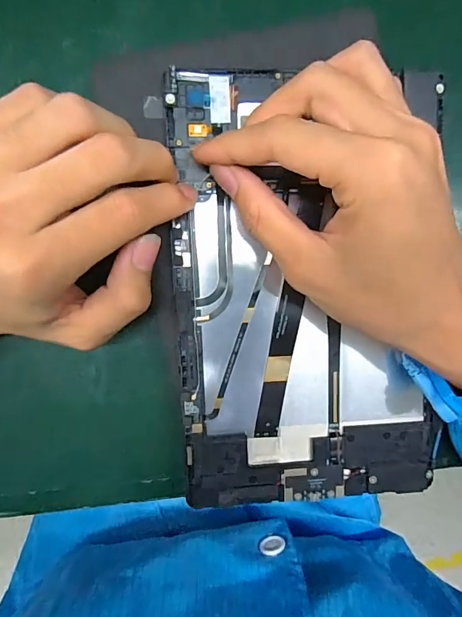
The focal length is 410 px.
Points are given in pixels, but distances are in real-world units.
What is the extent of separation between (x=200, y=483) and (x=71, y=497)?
0.09 meters

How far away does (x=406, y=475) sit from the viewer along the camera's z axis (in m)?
0.24

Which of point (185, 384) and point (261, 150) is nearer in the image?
point (261, 150)

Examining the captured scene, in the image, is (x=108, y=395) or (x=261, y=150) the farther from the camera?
(x=108, y=395)

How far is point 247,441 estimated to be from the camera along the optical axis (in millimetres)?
237

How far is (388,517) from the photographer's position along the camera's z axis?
112.5 cm

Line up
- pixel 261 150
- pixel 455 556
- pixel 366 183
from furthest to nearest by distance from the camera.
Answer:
pixel 455 556 → pixel 261 150 → pixel 366 183

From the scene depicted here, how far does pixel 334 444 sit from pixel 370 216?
0.14 m

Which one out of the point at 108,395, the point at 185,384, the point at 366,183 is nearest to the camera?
the point at 366,183

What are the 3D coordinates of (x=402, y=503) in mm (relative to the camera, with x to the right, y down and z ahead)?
(486, 552, 1123)

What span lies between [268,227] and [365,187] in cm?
5.0

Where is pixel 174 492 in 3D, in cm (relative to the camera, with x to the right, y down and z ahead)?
(-3.6, 11.7, 25.8)

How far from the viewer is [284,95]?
0.605 feet

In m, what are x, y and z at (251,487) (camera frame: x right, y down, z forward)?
(0.012, 0.106, 0.239)

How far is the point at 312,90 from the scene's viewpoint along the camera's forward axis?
17.7 centimetres

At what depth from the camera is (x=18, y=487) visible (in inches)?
10.17

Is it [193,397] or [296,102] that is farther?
[193,397]

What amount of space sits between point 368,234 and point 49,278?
130mm

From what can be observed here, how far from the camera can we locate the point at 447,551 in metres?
1.03

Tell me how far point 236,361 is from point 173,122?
0.13 metres

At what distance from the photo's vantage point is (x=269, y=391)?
0.24 meters

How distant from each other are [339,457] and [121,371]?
14.1 cm

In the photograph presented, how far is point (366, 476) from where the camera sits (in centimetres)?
24.1
